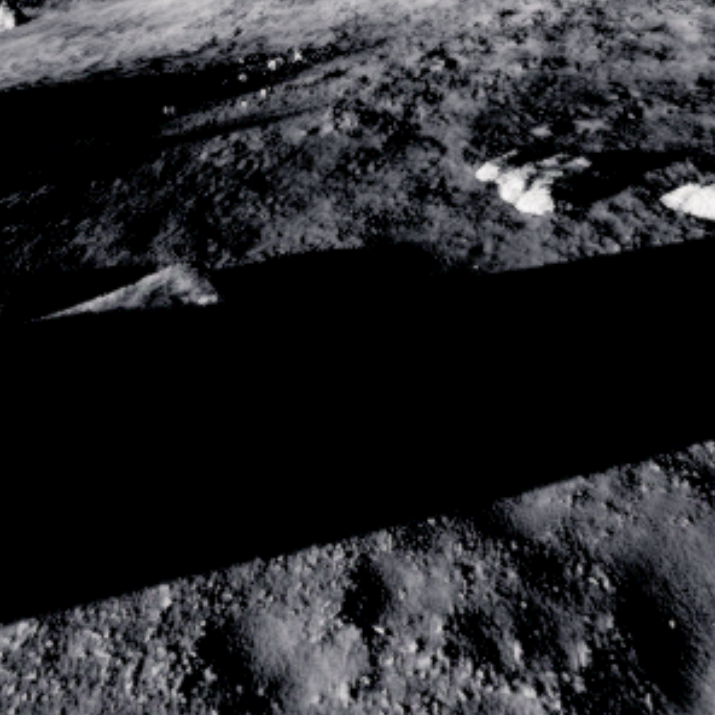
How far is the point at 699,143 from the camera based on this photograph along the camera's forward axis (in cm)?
1220

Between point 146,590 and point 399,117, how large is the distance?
13715 millimetres

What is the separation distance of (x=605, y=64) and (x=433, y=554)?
15.6m

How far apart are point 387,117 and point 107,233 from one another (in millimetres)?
6960

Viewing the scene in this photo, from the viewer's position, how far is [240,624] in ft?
17.8

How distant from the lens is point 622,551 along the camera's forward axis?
206 inches

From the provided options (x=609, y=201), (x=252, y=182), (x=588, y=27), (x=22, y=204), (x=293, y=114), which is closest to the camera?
(x=609, y=201)

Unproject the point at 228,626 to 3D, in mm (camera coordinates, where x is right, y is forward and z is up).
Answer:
(-901, 5423, -1927)

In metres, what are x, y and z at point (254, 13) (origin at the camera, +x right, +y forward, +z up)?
(-6.23, 52.56, 21.64)

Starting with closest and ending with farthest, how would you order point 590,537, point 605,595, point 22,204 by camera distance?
point 605,595 → point 590,537 → point 22,204

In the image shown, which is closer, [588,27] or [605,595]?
[605,595]

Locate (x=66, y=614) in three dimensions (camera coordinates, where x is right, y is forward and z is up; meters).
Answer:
(-2.17, 5.86, -1.96)

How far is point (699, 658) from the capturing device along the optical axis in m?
4.38

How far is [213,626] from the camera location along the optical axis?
215 inches

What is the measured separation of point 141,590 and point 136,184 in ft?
39.3

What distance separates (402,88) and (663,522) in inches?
653

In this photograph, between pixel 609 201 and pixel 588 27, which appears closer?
pixel 609 201

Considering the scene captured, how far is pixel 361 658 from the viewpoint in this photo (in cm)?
494

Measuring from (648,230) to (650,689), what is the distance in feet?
22.4

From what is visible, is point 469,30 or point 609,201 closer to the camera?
point 609,201

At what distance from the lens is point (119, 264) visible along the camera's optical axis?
40.8 feet

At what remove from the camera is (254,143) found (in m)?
17.8

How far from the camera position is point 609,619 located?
4.77 meters
